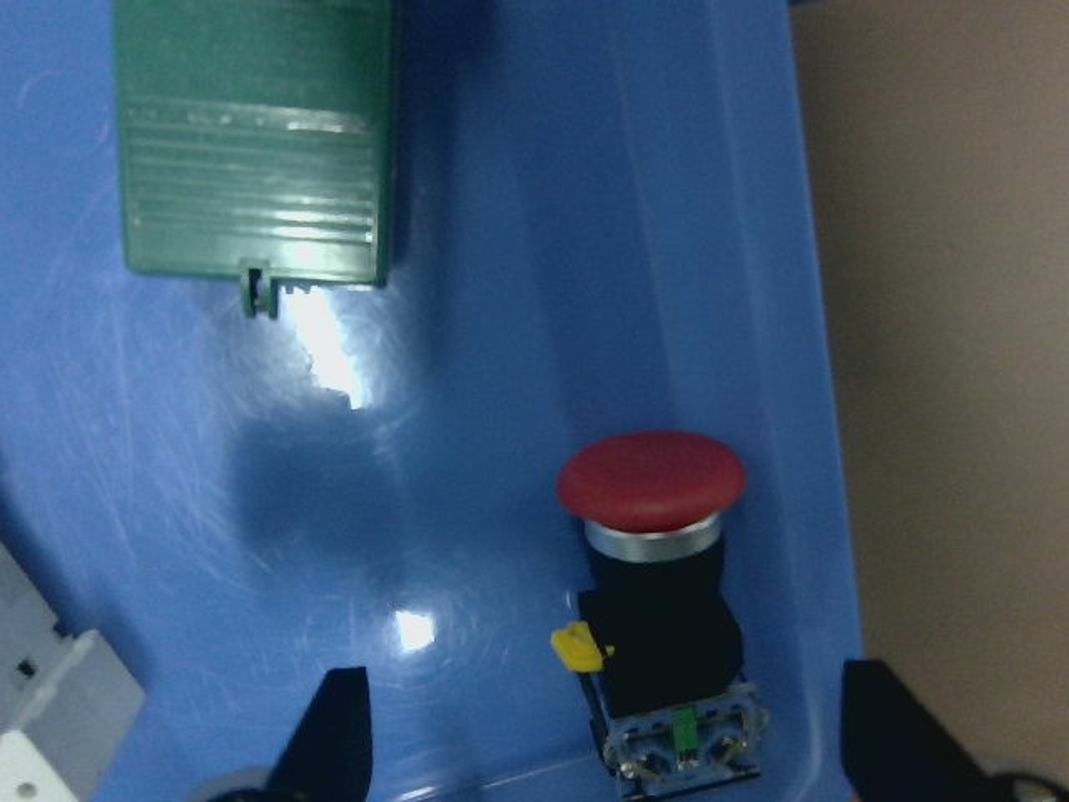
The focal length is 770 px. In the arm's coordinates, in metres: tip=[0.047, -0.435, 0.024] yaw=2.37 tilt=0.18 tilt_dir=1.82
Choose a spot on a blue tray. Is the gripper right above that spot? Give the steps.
Blue tray: pixel (500, 502)
Where the gripper would land: (596, 674)
Gap right in the image ≈ -0.017 m
Gap up in the image ≈ 0.031 m
Image right, in the arm's axes = (cos(yaw), sin(yaw)) = (cos(2.37), sin(2.37)) = (-0.717, 0.697)
Image up, in the arm's axes = (-sin(yaw), cos(yaw)) = (-0.697, -0.717)
Move = gap right × image right + gap up × image up = -0.017 × (-0.717, 0.697) + 0.031 × (-0.697, -0.717) = (-0.009, -0.034) m
Target = tip + move = (0.047, -0.435) + (-0.009, -0.034) = (0.038, -0.469) m
Distance to move = √((-0.009)² + (-0.034)²) = 0.035 m
Lined up (within 0.02 m)? 0.035 ≥ 0.02, so no
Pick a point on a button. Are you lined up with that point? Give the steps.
Button: pixel (652, 485)
Where the gripper would land: (596, 674)
Gap right in the image ≈ 0.011 m
Gap up in the image ≈ 0.042 m
Image right, in the arm's axes = (cos(yaw), sin(yaw)) = (cos(2.37), sin(2.37)) = (-0.717, 0.697)
Image up, in the arm's axes = (-sin(yaw), cos(yaw)) = (-0.697, -0.717)
Move = gap right × image right + gap up × image up = 0.011 × (-0.717, 0.697) + 0.042 × (-0.697, -0.717) = (-0.037, -0.022) m
Target = tip + move = (0.047, -0.435) + (-0.037, -0.022) = (0.010, -0.457) m
Distance to move = √((-0.037)² + (-0.022)²) = 0.043 m
Lined up (within 0.02 m)? 0.043 ≥ 0.02, so no
